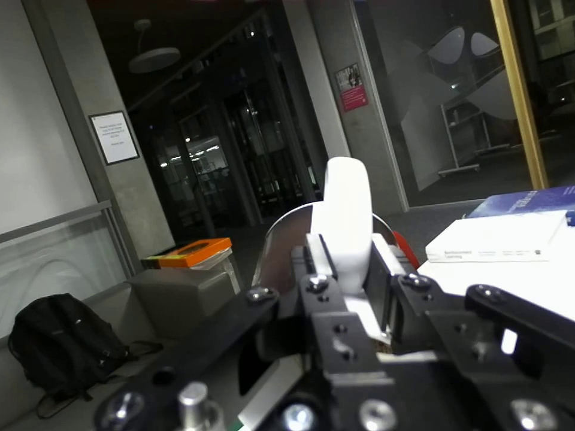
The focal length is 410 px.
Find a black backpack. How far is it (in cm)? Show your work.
Pixel: (68, 349)
Endpoints: (23, 309), (89, 388)
Size in the image = √((89 − 23)² + (388 − 309)²) = 103 px
True size ≈ 43.9 cm
Distance from the camera = focal length × true size ÷ size in the image = 410 × 43.9 ÷ 103 = 174.7 cm
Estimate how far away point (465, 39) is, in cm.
411.3
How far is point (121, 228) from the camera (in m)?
2.551
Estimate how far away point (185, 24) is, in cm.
470.3
